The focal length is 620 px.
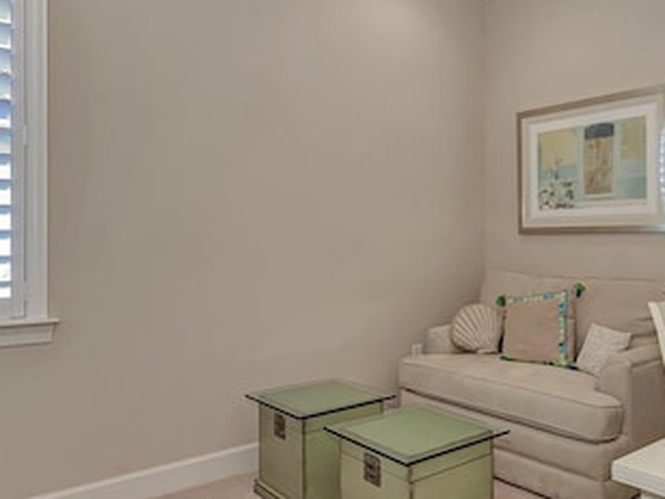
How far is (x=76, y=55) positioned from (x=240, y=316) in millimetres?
1362

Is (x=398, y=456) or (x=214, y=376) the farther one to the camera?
(x=214, y=376)

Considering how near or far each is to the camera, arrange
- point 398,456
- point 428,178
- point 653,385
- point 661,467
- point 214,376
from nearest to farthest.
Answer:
point 661,467 < point 398,456 < point 653,385 < point 214,376 < point 428,178

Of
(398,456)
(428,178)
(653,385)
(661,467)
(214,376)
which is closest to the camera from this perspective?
(661,467)

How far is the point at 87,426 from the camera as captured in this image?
2794mm

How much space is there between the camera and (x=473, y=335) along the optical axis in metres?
3.47

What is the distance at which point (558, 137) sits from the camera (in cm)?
363

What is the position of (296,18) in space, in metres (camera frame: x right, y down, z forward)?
(-0.17, -1.22, 3.28)

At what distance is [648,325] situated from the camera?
114 inches

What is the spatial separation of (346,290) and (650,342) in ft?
5.34

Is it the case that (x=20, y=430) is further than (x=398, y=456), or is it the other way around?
(x=20, y=430)

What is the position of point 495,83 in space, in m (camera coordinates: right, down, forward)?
(1.12, -1.13, 4.04)

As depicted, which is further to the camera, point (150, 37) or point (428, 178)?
point (428, 178)

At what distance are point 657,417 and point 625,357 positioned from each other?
33cm

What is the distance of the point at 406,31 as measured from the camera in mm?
3711

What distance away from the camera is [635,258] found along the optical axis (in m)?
3.24

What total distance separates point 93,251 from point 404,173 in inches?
70.3

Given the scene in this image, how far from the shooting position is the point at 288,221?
3289 mm

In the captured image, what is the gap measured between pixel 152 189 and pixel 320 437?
1326mm

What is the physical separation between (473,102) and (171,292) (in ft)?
7.71

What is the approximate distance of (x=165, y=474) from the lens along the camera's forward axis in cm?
295

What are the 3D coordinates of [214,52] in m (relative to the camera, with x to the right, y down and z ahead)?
(-0.54, -0.95, 3.04)

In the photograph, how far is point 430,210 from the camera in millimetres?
3854
